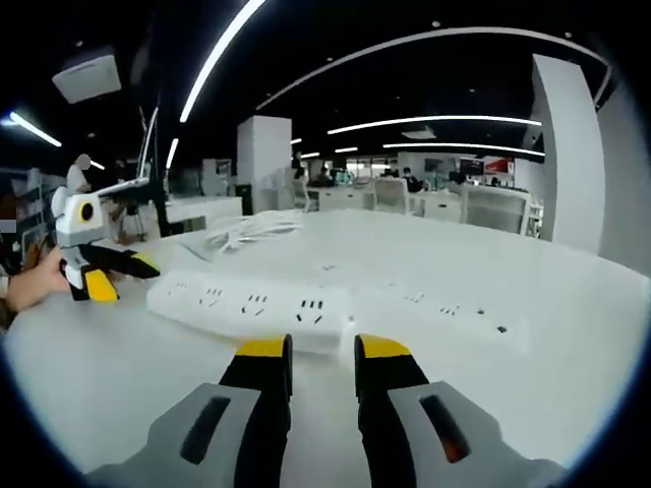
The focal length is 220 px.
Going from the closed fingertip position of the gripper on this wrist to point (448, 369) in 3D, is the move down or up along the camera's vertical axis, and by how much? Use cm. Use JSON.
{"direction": "down", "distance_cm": 3.1}

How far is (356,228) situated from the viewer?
1.764ft

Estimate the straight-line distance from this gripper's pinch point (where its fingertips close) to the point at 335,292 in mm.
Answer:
46

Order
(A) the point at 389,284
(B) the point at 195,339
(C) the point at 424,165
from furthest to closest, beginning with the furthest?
(C) the point at 424,165 → (A) the point at 389,284 → (B) the point at 195,339

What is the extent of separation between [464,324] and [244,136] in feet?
16.699

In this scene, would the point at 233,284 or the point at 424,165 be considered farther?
the point at 424,165

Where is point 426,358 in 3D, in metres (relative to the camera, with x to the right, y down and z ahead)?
(0.073, 0.082, 0.128)

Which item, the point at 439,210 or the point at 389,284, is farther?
the point at 439,210

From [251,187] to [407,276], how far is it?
4495 mm

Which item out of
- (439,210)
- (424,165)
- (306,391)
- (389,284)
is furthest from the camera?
(424,165)

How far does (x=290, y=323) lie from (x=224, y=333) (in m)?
0.063

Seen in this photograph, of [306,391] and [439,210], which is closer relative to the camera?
[306,391]

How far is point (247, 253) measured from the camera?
360mm

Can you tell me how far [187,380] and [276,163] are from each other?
468.7cm

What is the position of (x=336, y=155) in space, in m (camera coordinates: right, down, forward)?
(0.261, -2.104, 4.787)

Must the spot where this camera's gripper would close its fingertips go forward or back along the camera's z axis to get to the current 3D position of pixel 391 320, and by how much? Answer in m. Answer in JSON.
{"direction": "forward", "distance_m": 0.049}

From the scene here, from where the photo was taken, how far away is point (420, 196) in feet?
6.273

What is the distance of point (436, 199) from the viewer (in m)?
1.776

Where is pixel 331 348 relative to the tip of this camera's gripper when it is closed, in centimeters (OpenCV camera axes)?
(-0.7, 2.0, 1.6)

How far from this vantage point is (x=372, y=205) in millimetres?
2303

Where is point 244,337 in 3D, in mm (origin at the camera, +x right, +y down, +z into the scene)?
(-63, 72, 150)

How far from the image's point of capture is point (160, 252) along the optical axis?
38.5 cm

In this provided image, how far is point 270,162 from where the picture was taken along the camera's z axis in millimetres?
4238

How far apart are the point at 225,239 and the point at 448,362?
0.396 m

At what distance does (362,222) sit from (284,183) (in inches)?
129.14

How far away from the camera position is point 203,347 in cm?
14.2

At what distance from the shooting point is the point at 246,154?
13.752 ft
